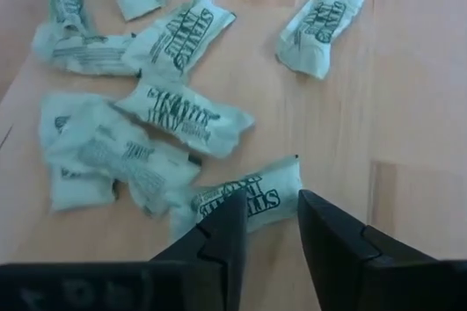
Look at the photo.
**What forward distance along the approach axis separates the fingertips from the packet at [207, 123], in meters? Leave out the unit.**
0.022

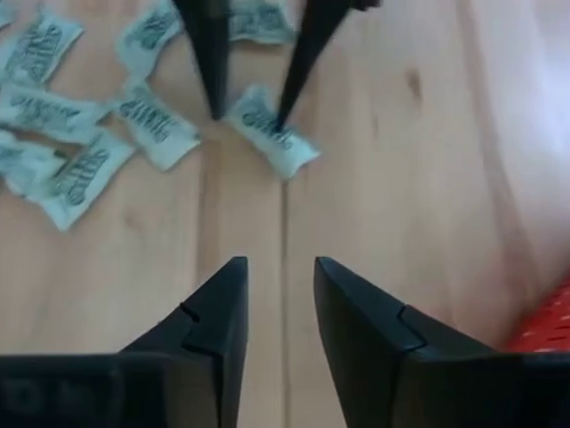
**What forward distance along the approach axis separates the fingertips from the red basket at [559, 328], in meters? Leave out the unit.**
0.035

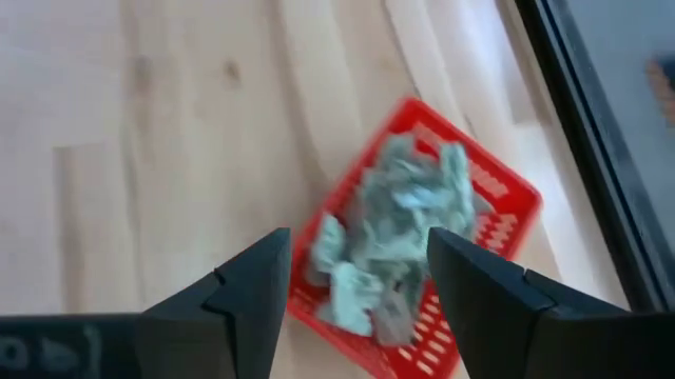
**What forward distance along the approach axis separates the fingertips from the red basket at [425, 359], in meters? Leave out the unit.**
0.060

